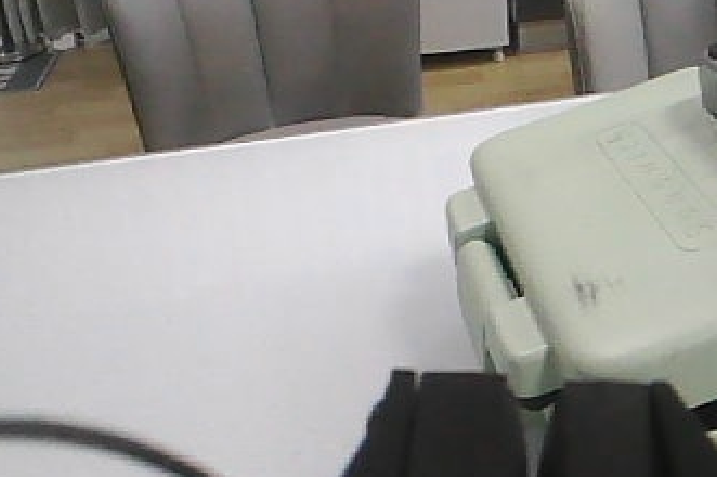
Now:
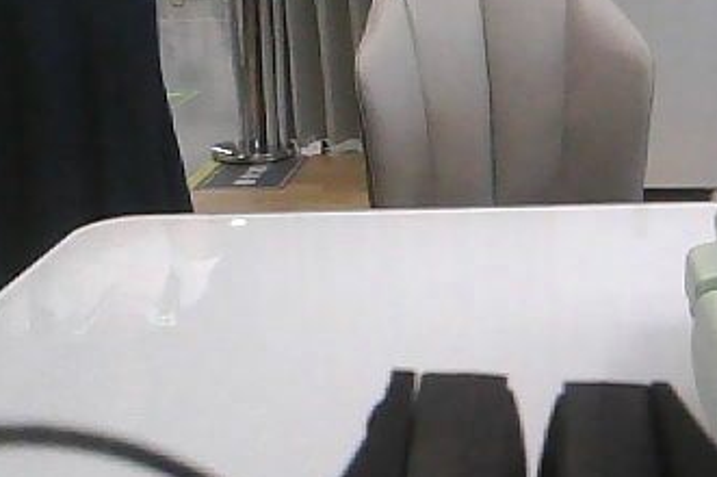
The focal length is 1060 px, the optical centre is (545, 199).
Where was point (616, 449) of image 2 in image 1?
on the gripper
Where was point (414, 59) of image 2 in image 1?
out of view
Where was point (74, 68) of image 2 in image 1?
out of view
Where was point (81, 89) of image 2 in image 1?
out of view
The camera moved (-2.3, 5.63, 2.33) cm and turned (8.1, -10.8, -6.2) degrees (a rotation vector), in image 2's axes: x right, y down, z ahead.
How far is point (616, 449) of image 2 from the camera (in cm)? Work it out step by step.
Same point in image 1: it moves with the camera, so can't triangulate
Estimated depth ≈ 10.2 cm
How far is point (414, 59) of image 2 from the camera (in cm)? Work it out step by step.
Same point in image 1: out of view, so can't triangulate
Estimated depth ≈ 168.3 cm
